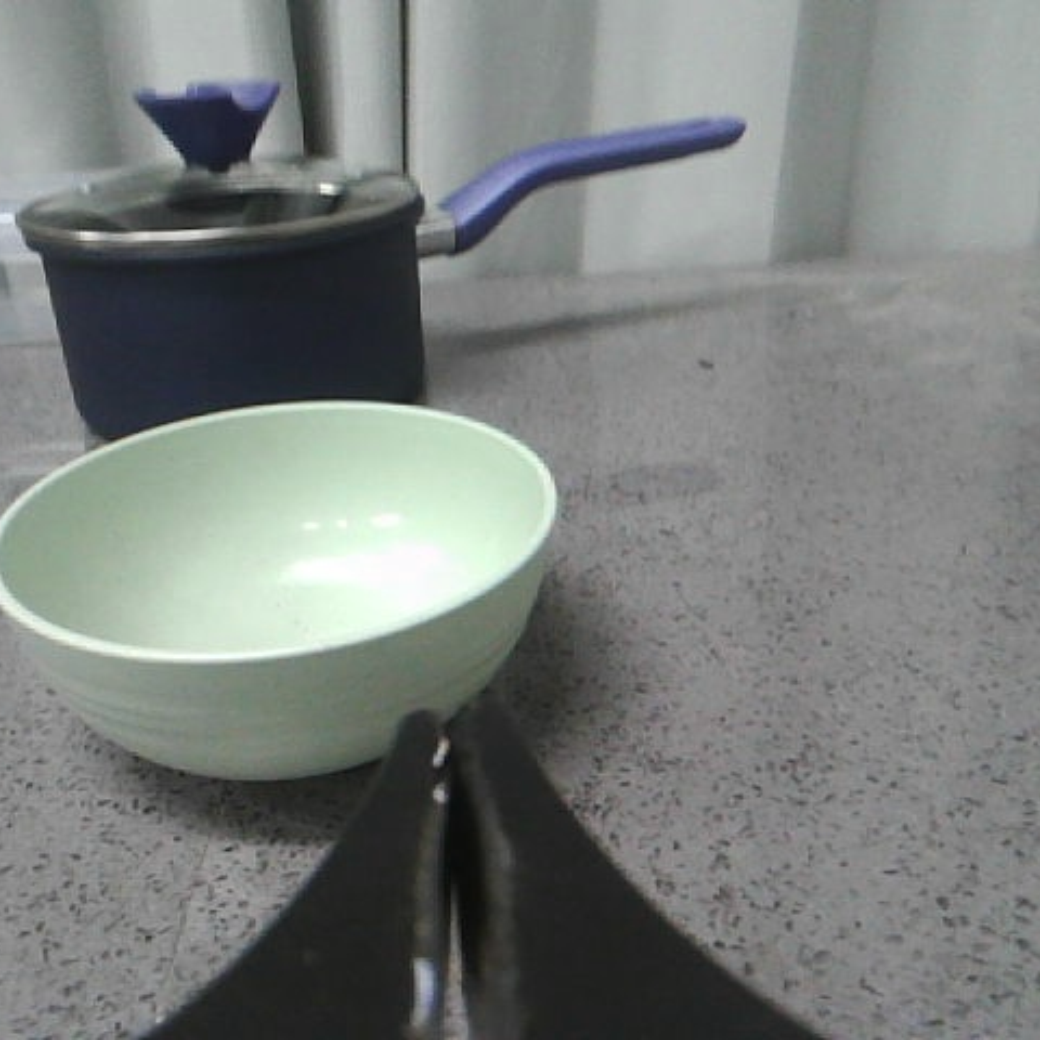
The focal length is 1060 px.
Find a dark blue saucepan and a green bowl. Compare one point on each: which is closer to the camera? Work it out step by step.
Dark blue saucepan: at (230, 280), depth ≈ 40.1 cm
Green bowl: at (245, 586), depth ≈ 31.4 cm
Compare the depths: 31.4 < 40.1
Closer: green bowl
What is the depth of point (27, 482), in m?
0.425
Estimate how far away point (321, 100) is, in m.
0.663
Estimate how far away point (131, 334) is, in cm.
41.6
